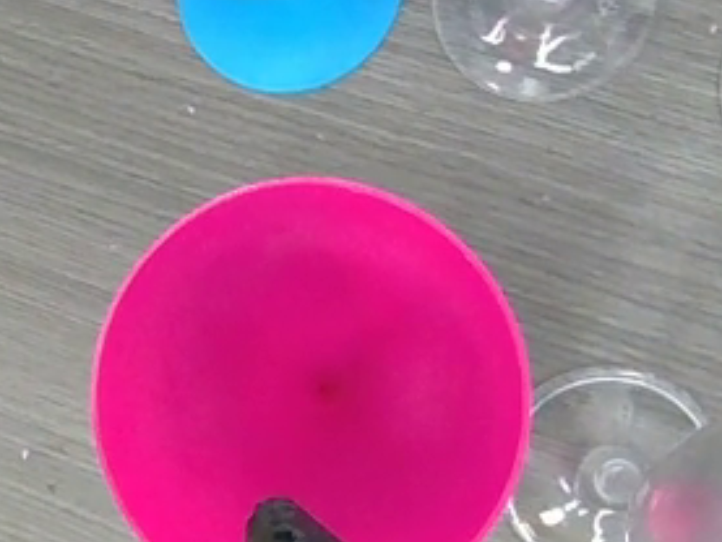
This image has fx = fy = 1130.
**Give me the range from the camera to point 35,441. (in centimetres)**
~37.6 centimetres

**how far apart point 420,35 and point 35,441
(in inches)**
~7.3 inches

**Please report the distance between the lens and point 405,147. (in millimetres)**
~386 millimetres

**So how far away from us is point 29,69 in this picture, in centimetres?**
~38.8 centimetres

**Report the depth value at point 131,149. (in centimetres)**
~38.6 centimetres

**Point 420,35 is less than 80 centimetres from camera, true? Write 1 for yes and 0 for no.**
1

